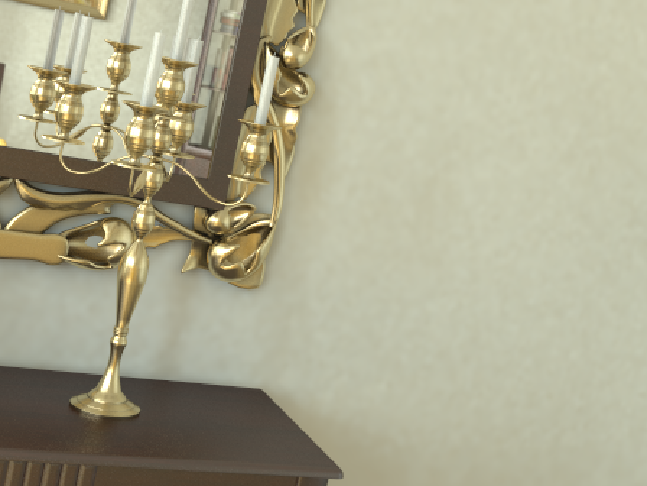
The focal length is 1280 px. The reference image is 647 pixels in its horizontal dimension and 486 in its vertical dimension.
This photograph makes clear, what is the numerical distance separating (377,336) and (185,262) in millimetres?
482

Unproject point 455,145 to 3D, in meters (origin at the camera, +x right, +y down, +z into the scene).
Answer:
(0.30, -0.22, 2.86)

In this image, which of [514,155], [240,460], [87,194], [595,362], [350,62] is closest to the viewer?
[240,460]

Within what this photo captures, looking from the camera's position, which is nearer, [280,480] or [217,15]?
[280,480]

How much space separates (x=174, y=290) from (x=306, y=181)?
36 centimetres

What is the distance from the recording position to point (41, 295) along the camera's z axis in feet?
8.56

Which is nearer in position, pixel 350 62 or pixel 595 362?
pixel 350 62

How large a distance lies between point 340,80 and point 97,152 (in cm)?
54

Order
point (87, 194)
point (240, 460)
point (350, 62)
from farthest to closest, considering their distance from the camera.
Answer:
point (350, 62), point (87, 194), point (240, 460)

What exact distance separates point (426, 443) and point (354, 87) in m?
0.85

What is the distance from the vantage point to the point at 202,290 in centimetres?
272

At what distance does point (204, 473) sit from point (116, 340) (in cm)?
31

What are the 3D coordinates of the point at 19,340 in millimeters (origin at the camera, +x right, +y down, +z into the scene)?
(-593, 188, 2613)

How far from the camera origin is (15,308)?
102 inches

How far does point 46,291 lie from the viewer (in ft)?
8.57

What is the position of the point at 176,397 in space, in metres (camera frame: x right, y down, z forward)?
(-0.28, 0.30, 2.56)

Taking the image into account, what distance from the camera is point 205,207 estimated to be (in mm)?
2627

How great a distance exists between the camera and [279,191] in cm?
269

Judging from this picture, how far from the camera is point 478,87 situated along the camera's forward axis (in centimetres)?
285

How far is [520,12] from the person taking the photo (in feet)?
9.34

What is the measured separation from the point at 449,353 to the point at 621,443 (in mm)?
560

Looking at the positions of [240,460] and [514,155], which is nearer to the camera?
[240,460]

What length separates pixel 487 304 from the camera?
297 cm
